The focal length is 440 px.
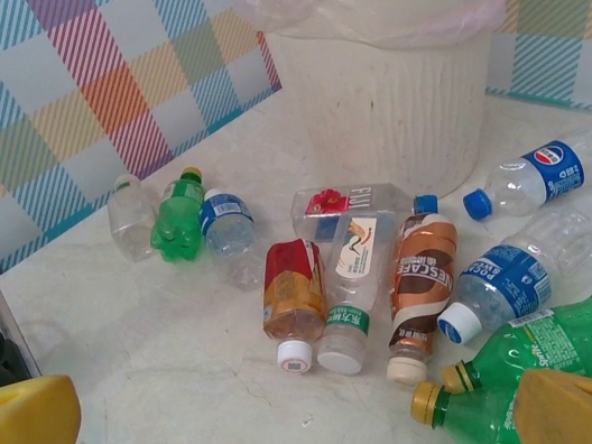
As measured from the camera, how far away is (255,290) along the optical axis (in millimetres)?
498

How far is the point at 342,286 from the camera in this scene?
0.403 meters

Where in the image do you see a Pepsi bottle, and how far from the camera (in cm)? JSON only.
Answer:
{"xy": [546, 174], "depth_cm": 45.4}

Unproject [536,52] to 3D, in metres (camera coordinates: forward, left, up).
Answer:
(0.632, -0.342, 0.242)

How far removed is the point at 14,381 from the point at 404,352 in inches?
15.48

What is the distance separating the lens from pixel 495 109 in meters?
0.648

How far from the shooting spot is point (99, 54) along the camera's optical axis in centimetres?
68.4

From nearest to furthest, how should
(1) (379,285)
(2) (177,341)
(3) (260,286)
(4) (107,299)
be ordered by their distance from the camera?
(1) (379,285) < (2) (177,341) < (3) (260,286) < (4) (107,299)

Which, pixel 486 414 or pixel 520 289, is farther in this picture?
pixel 520 289

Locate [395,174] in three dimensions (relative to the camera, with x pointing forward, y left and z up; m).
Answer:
(0.496, -0.111, 0.053)

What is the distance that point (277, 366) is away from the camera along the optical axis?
0.420 m

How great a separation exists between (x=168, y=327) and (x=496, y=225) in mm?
379

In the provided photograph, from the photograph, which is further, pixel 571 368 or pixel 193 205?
pixel 193 205

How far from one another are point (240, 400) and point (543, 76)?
0.606 meters

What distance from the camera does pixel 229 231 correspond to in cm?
51.2

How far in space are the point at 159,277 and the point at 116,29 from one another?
41.1 centimetres

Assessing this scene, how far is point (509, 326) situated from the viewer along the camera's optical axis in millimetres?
339

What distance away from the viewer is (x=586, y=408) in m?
0.072
